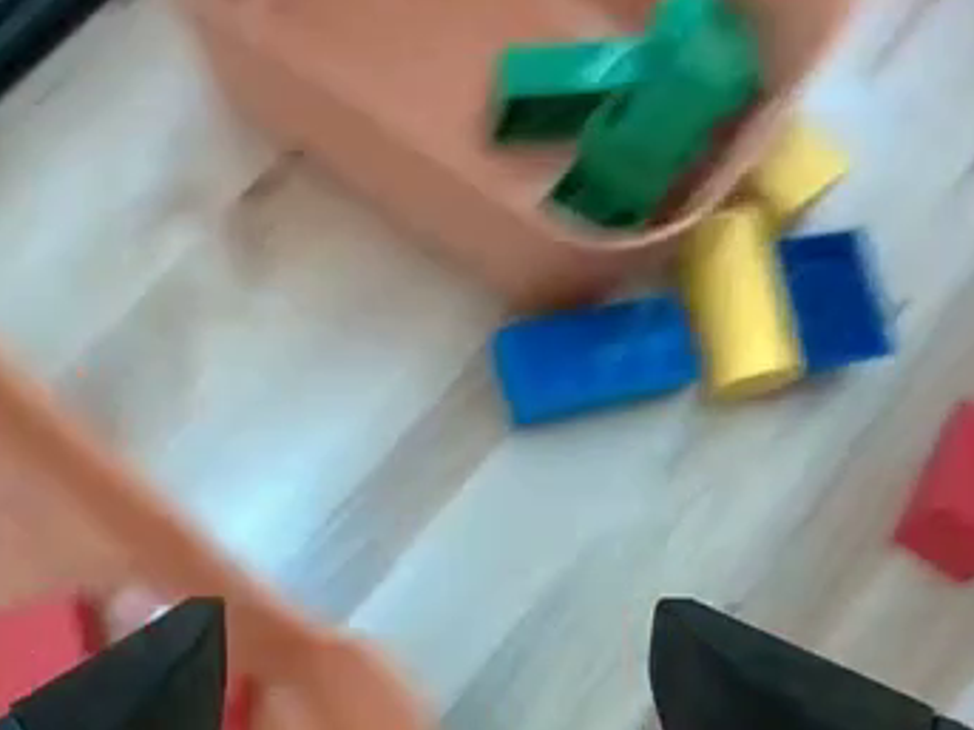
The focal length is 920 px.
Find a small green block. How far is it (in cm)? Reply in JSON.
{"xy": [555, 78], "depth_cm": 31.4}
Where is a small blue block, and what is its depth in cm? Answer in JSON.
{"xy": [597, 356], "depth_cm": 31.0}
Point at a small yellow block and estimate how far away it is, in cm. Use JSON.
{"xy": [799, 169], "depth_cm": 31.6}
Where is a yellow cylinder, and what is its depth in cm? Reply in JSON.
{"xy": [736, 299], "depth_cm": 30.8}
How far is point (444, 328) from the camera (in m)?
0.33
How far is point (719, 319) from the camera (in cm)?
31.1
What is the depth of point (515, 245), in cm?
28.2
